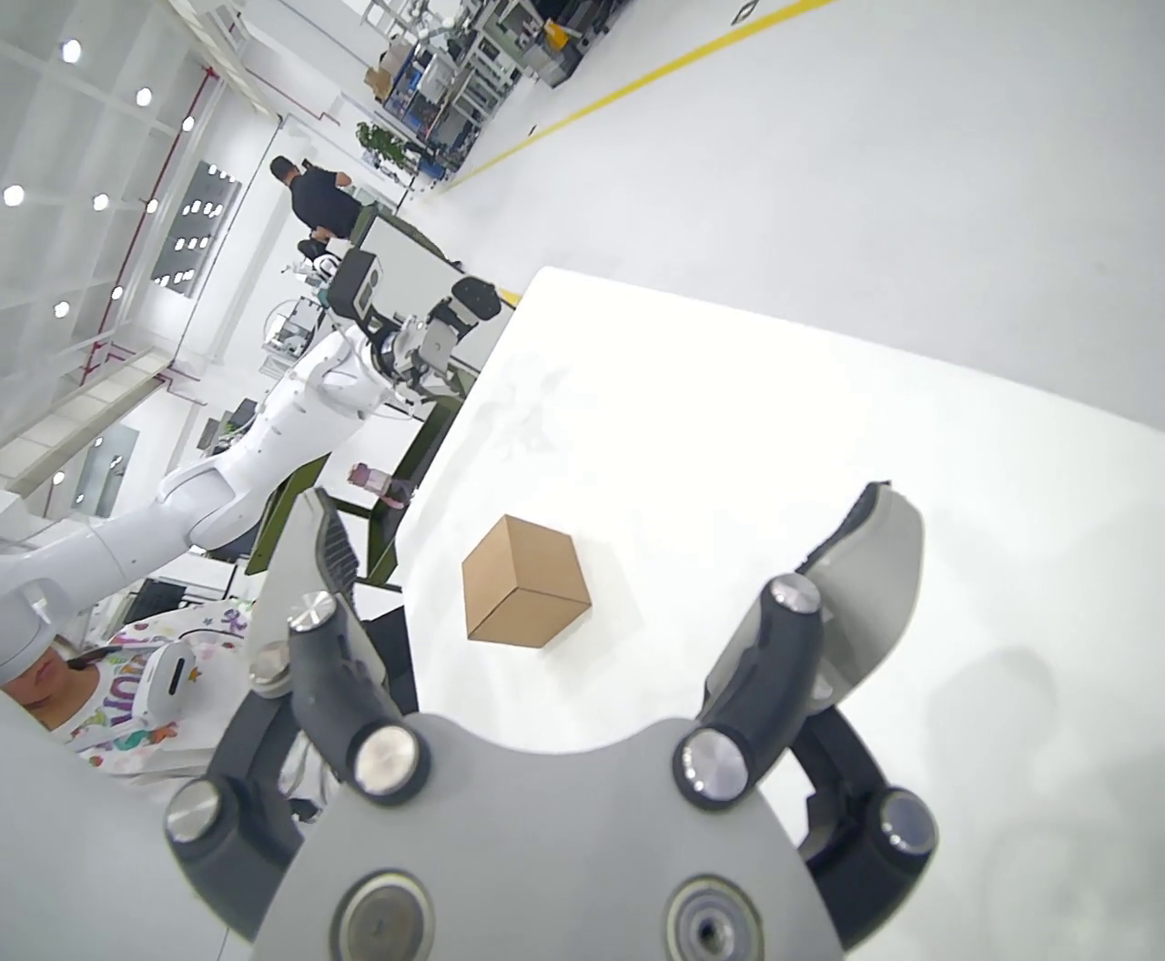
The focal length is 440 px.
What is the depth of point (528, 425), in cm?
59.1
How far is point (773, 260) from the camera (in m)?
1.154
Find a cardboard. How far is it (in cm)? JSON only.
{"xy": [523, 575], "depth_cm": 36.6}
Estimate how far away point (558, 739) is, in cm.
36.0
